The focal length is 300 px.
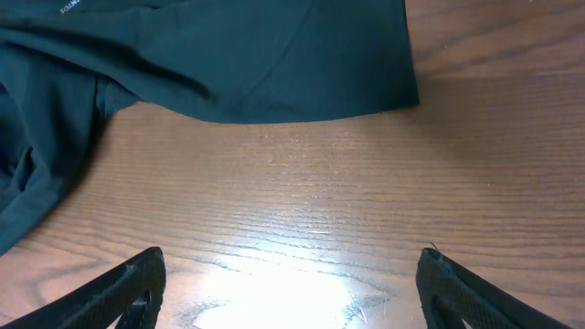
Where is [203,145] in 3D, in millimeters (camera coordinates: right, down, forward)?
(-84, -17, 288)

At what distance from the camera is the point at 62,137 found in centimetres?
31.2

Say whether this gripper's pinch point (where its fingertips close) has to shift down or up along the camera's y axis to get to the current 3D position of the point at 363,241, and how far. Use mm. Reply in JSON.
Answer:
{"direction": "down", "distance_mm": 31}

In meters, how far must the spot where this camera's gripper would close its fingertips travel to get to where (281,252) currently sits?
0.173

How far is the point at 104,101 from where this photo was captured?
31.9 cm

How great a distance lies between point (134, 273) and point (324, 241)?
196mm

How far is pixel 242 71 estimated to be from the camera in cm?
28.4

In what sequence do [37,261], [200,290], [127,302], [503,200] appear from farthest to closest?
1. [37,261]
2. [200,290]
3. [503,200]
4. [127,302]

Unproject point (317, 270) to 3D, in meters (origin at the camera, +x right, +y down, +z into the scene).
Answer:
(0.024, 0.092, 0.254)

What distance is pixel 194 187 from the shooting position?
28.7cm

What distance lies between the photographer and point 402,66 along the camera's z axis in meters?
0.251

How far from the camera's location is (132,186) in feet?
0.996

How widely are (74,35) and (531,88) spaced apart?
44.3 centimetres

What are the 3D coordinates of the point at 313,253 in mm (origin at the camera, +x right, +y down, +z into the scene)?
(20, 78, 256)

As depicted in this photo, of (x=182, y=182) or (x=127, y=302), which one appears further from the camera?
(x=182, y=182)

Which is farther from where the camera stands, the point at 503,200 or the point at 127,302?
the point at 503,200

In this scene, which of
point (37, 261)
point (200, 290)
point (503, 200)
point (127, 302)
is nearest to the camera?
point (127, 302)

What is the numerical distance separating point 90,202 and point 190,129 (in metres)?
0.140

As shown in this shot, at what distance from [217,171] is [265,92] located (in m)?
0.087

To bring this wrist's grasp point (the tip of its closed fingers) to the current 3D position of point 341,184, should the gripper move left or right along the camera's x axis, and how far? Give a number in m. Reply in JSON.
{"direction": "right", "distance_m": 0.045}

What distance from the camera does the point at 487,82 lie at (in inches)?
9.22

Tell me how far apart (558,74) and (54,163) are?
0.463 m

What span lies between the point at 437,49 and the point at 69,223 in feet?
1.318

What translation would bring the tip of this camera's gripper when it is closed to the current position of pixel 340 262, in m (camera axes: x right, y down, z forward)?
(0.043, 0.049, 0.155)

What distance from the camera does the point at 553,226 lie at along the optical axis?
0.711ft

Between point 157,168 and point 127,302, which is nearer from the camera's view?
point 127,302

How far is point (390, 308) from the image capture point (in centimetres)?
23.8
